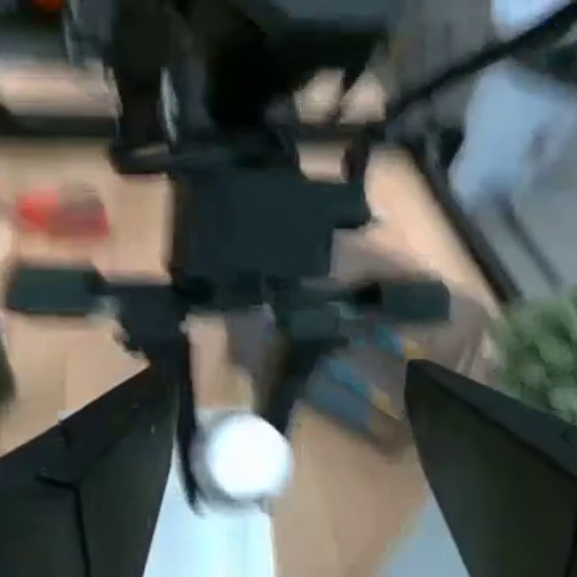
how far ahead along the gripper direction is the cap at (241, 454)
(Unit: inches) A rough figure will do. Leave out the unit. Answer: 2
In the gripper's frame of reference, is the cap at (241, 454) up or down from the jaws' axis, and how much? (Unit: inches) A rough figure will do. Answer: 2 down
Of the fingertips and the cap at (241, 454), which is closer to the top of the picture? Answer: the fingertips
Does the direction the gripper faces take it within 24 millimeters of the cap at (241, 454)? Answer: no
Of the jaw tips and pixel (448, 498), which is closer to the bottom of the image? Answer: pixel (448, 498)
